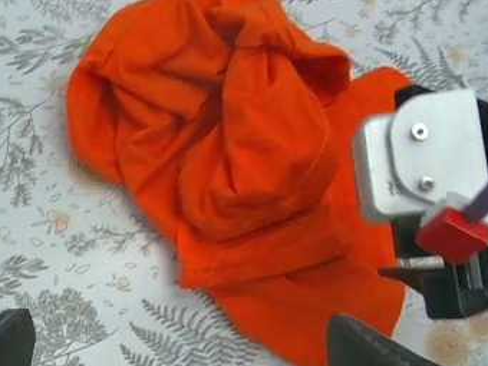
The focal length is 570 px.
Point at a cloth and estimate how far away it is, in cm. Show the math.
Location: (208, 106)
Edges: (180, 281), (332, 48)
Size in the image = √((332 − 180)² + (281 − 48)²) = 278 px
Physical size ≈ 20.6 cm
Distance = focal length × physical size / size in the image = 570 × 20.6 / 278 = 42.2 cm
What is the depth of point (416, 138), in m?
0.212
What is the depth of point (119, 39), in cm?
40.7
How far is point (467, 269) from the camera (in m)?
0.253
